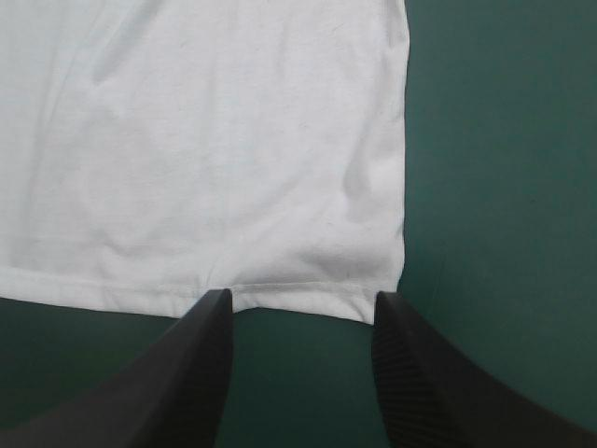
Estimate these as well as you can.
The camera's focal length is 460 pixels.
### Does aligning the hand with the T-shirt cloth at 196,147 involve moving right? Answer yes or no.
no

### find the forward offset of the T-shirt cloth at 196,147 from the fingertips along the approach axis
8.1 in

